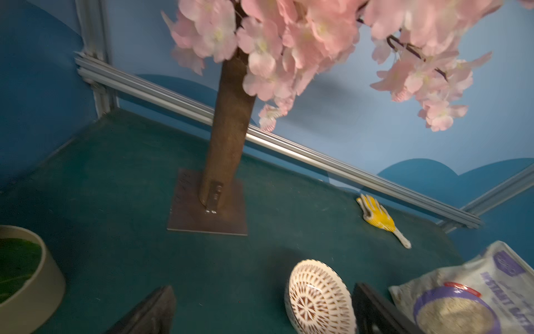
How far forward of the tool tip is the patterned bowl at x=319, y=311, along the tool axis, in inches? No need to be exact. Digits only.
5
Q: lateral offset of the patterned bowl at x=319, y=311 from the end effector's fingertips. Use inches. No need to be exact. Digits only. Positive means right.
+4
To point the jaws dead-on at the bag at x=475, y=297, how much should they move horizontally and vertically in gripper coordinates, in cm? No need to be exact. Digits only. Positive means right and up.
(+34, -20)
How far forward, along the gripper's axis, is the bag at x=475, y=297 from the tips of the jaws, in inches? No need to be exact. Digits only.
5
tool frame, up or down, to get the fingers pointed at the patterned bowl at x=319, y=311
down
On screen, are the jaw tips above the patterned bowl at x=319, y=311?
yes
